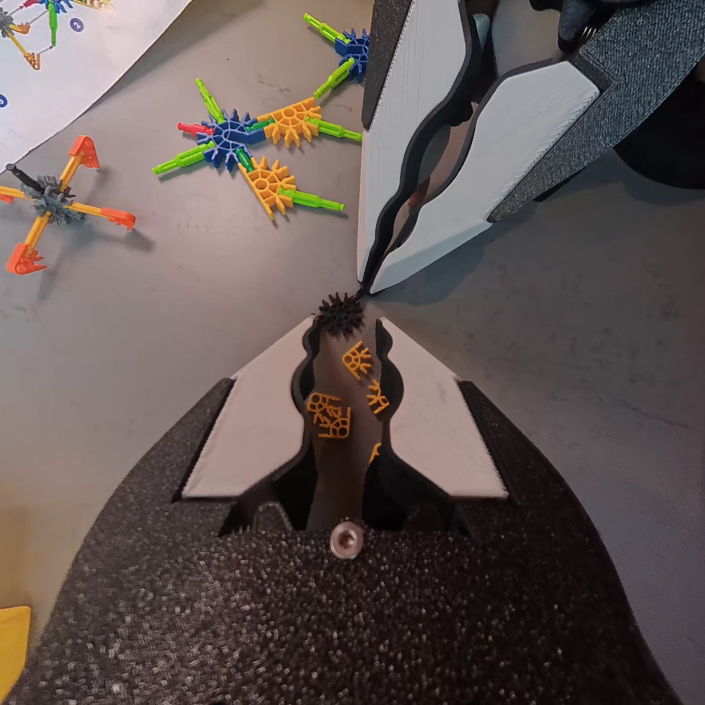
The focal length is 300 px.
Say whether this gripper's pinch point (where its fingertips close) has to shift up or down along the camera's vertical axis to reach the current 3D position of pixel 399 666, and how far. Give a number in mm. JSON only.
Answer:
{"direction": "down", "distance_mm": 56}

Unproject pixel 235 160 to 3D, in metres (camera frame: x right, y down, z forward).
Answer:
(-0.066, -0.109, 0.168)

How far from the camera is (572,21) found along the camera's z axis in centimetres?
7.8

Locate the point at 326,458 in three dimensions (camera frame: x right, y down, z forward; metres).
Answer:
(-0.012, 0.051, 0.141)

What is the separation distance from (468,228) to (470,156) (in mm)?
23

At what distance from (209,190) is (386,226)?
0.355 feet

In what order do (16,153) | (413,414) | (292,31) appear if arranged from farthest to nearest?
(292,31)
(16,153)
(413,414)

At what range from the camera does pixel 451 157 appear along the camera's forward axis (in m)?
0.184

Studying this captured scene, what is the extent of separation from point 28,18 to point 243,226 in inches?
6.62

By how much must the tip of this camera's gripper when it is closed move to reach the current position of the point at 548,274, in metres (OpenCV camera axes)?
(0.112, -0.031, 0.017)

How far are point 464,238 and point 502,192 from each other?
0.020 m

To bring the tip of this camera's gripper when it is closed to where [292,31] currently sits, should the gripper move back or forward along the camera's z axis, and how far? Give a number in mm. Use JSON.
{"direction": "forward", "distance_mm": 46}

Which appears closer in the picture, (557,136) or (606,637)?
(606,637)

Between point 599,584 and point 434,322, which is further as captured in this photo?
point 434,322

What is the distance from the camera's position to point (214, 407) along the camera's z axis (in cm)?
8.4

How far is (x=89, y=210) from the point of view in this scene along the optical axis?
0.484 feet

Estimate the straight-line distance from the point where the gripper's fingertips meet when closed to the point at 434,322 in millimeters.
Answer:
45

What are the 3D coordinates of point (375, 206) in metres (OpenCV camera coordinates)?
(0.010, -0.063, 0.128)

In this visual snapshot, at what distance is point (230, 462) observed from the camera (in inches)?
2.74

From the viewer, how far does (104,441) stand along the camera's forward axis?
136 millimetres

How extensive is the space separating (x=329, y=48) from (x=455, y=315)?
0.200 m

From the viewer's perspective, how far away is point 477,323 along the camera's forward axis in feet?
0.527

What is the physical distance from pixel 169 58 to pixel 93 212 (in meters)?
0.124

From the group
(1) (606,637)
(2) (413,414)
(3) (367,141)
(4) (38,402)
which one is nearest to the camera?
(1) (606,637)

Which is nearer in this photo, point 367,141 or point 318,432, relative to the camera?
point 367,141

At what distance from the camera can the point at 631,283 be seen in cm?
17.1

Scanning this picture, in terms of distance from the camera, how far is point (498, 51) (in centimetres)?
10.3
